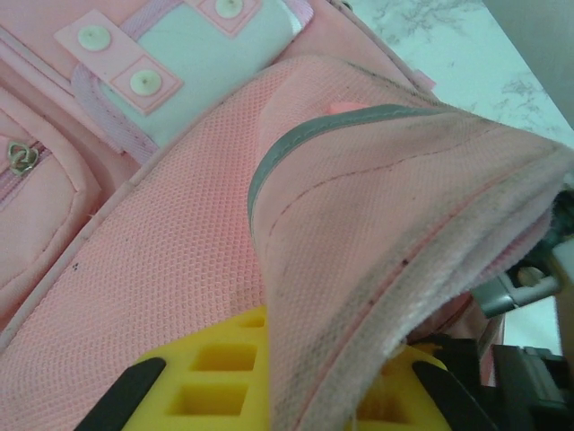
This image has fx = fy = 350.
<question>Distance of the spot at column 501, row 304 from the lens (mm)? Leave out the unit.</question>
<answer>95</answer>
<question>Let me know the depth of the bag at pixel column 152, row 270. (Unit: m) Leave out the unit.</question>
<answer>0.124</answer>
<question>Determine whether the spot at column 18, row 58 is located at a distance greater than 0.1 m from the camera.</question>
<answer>yep</answer>
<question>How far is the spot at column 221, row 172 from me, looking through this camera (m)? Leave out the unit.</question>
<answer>0.134</answer>
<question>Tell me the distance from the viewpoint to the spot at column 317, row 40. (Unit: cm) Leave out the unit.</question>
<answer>17.2</answer>
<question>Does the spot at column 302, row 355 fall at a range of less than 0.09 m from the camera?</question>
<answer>yep</answer>
